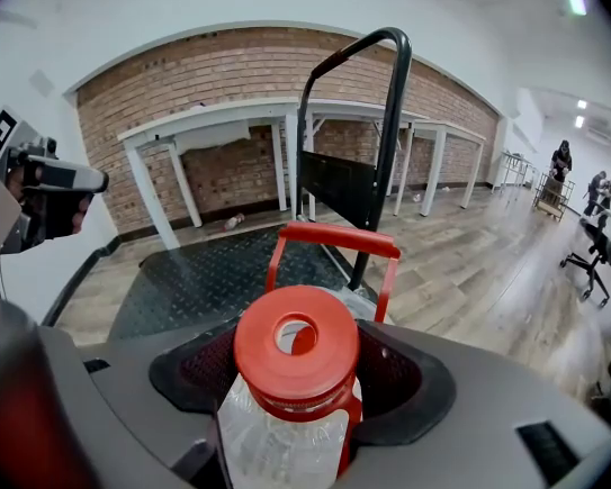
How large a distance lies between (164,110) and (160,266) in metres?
1.072

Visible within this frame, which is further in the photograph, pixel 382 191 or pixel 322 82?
pixel 322 82

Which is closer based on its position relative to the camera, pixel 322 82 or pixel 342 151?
pixel 322 82

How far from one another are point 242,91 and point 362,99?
3.083ft

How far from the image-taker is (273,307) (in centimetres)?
8.6

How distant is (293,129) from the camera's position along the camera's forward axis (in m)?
0.655

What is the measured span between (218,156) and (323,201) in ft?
3.336

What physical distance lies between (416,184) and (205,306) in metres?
2.235

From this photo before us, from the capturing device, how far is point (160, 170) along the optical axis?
963mm

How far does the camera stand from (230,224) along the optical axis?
1.174 metres

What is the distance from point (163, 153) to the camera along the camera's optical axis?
912mm

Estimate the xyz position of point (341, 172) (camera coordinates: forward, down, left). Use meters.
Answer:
(0.385, -0.172, -0.087)

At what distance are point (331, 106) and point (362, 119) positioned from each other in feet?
2.017

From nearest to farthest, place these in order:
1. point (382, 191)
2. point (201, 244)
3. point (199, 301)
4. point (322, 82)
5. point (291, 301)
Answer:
point (291, 301)
point (382, 191)
point (199, 301)
point (201, 244)
point (322, 82)

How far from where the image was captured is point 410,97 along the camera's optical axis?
1159 mm

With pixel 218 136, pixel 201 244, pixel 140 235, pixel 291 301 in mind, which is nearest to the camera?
pixel 291 301

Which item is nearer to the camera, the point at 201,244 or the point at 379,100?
the point at 201,244

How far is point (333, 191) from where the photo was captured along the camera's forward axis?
43.9 cm

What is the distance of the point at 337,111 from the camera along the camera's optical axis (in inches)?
28.03

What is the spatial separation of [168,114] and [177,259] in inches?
40.60

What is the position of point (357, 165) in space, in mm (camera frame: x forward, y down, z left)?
(328, -163, -108)

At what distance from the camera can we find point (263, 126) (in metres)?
1.045

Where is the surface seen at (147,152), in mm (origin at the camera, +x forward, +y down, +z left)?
(860, -667, 1137)
